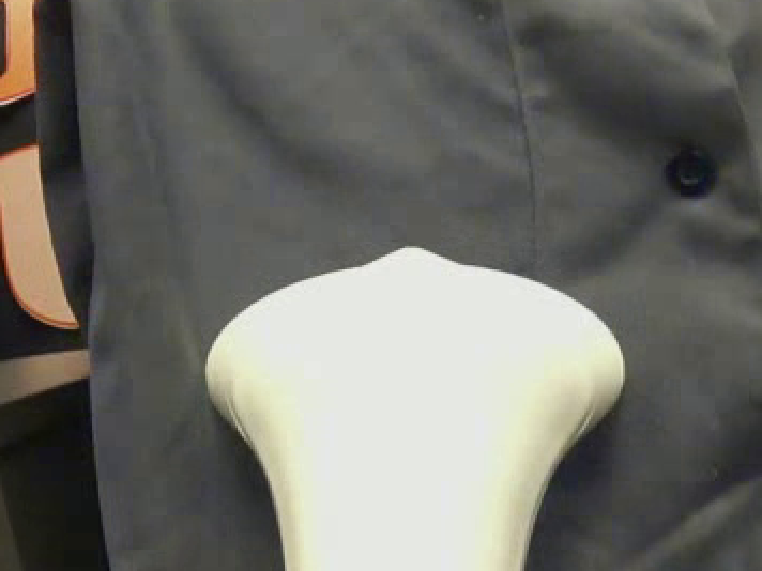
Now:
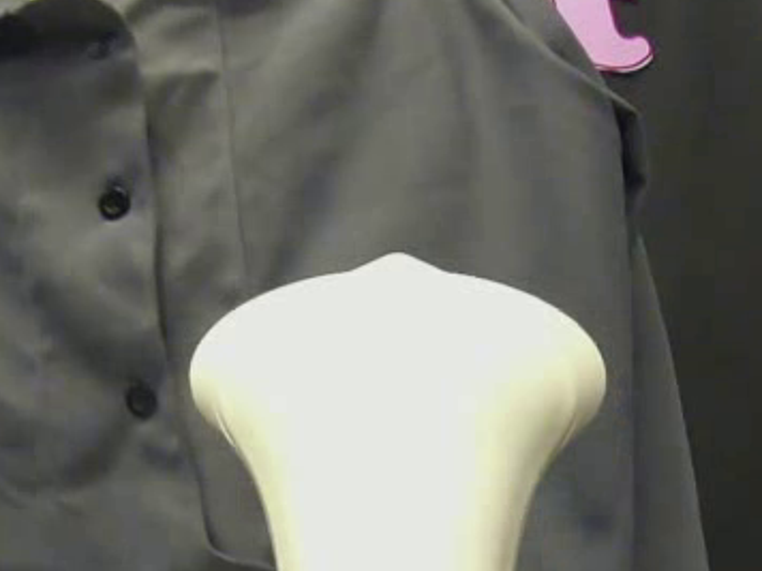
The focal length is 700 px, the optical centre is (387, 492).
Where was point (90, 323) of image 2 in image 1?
[623, 73]
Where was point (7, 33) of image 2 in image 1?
out of view
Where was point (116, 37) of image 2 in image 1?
out of view
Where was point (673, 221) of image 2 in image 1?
out of view
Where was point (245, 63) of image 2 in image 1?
out of view
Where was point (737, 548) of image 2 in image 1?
out of view
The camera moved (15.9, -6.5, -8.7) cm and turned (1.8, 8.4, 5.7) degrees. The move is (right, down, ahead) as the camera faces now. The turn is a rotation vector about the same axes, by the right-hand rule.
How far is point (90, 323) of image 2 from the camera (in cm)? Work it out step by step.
Match in image 1: (623, 73)
Lens distortion: too large to triangulate
Depth by eye ≈ 27.4 cm
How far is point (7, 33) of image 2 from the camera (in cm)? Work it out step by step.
Match in image 1: out of view, so can't triangulate
Depth by eye ≈ 24.1 cm
